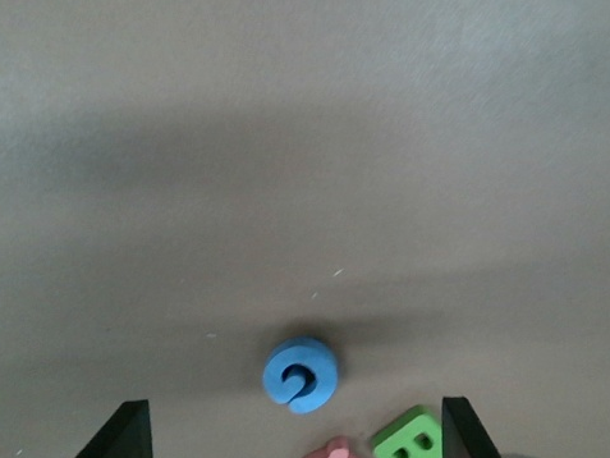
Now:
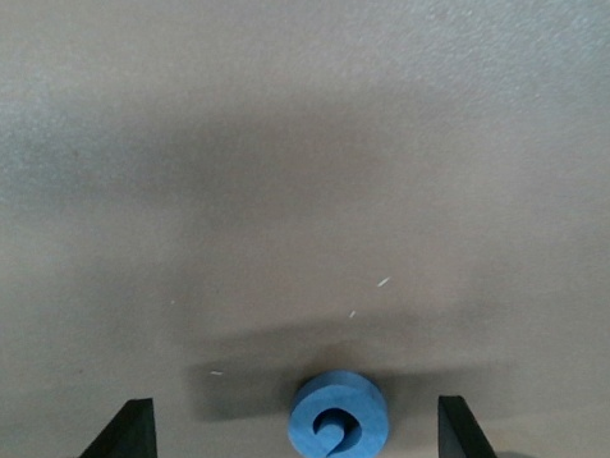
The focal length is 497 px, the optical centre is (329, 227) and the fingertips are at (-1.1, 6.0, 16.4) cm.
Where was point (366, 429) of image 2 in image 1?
[320, 380]
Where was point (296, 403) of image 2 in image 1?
[270, 358]
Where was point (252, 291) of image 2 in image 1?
[239, 272]
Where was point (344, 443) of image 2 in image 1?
[304, 390]
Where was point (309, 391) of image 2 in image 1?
[280, 350]
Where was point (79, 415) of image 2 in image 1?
[103, 363]
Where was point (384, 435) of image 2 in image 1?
[333, 386]
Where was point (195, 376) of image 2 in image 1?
[193, 337]
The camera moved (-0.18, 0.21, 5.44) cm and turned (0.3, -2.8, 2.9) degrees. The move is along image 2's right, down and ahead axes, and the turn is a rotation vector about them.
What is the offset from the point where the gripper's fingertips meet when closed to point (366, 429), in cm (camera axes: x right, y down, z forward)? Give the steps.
Same point in image 1: (320, 380)
Lens distortion: small
With the camera's turn undone = (320, 380) rotated by (-0.3, 2.8, -2.9) degrees = (352, 383)
Shift in y = 383 - 429 = -46 px
Pixels from centre = 383 - 227 = 156 px
Depth = (focal length × move down - pixels from centre × move ahead) / shift = (497 × 0.21 - 156 × 5.44) / (-46) = (104.37 - 848.64) / (-46) = -744.27 / (-46) = 16.2 cm
Right of the camera = (x - centre x) × depth / focal length = (366 - 329) × 16.2 / 497 = 1.2 cm
Down from the camera = (y - centre y) × depth / focal length = (429 - 227) × 16.2 / 497 = 6.6 cm
From the fingertips = (right, down, depth) - fingertips = (1.2, 6.6, 16.2) - (-1.1, 6.0, 16.4) = (2.3, 0.6, -0.2) cm
If I closed now, would that point be between the fingertips? maybe
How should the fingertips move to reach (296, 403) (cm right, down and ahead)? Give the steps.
Same point in image 1: (270, 358)
Lens distortion: small
With the camera's turn undone = (270, 358) rotated by (-0.3, 2.8, -2.9) degrees = (301, 362)
Shift in y = 362 - 403 = -41 px
Pixels from centre = 362 - 227 = 135 px
Depth = (focal length × move down - pixels from centre × move ahead) / shift = (497 × 0.21 - 135 × 5.44) / (-41) = (104.37 - 734.4) / (-41) = -630.03 / (-41) = 15.4 cm
Right of the camera = (x - centre x) × depth / focal length = (296 - 329) × 15.4 / 497 = -1.0 cm
Down from the camera = (y - centre y) × depth / focal length = (403 - 227) × 15.4 / 497 = 5.5 cm
From the fingertips = (right, down, depth) - fingertips = (-1.0, 5.5, 15.4) - (-1.1, 6.0, 16.4) = (0.1, -0.5, -1.0) cm
If I closed now, would that point be between the fingertips? yes
